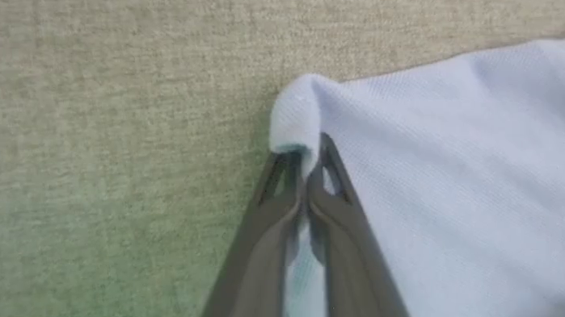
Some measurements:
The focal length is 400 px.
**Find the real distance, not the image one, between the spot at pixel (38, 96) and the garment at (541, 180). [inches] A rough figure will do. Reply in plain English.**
The Euclidean distance from the spot at pixel (38, 96) to the garment at (541, 180) measures 6 in.

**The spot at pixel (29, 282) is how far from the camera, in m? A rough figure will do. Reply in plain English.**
The estimated depth of the spot at pixel (29, 282) from the camera is 0.10 m.

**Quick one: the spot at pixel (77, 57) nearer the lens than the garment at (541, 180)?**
yes

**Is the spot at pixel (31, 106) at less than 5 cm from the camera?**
no

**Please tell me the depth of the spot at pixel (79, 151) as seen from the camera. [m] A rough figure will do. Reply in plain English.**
The camera sees the spot at pixel (79, 151) at a depth of 0.10 m.

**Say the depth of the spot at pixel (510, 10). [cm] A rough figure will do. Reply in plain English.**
The z-distance from the camera to the spot at pixel (510, 10) is 12 cm.

